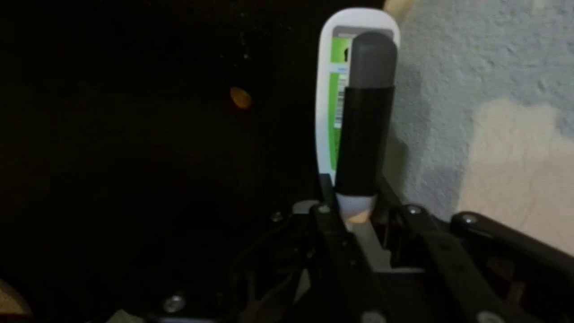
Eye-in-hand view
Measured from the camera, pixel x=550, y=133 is 0.158 m away.
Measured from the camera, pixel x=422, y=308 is 0.082 m away.
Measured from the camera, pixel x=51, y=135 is 0.190 m away.
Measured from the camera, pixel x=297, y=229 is 0.127 m away.
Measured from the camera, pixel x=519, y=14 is 0.168 m away.
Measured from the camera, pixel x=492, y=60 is 0.180 m away.
